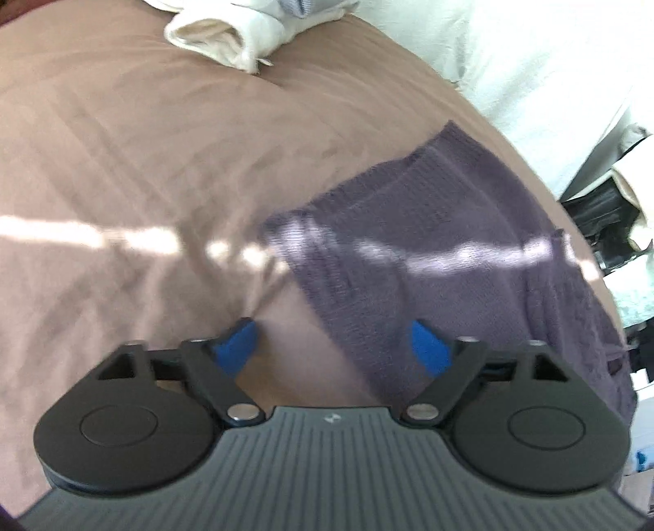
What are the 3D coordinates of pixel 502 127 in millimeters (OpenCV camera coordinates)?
(453, -347, 675)

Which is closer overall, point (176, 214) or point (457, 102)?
point (176, 214)

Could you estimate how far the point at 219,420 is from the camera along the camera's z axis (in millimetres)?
61

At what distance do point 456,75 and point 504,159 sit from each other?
13.83 inches

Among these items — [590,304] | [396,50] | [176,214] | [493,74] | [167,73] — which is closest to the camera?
[176,214]

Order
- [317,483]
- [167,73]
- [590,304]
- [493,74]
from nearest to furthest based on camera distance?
[317,483] < [167,73] < [590,304] < [493,74]

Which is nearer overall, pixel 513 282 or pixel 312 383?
pixel 312 383

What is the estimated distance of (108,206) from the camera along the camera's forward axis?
0.13m

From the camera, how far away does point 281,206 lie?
0.18 meters

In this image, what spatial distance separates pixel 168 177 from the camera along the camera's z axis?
152mm

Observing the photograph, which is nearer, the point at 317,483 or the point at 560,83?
the point at 317,483

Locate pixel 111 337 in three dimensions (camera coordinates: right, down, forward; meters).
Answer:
(-0.097, 0.035, 0.105)

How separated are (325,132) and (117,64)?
0.630 ft

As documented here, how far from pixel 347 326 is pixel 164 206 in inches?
4.65

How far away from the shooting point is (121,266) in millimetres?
120

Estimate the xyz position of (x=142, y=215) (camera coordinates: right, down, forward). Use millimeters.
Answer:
(-98, -21, 135)

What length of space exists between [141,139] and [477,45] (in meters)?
0.78

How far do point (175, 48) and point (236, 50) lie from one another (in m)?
0.06

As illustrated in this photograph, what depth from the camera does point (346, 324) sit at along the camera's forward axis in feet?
0.54

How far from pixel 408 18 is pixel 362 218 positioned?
0.72 metres

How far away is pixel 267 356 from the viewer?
0.14 m

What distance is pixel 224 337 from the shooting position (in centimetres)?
10.9

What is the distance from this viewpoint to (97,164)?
13.1cm
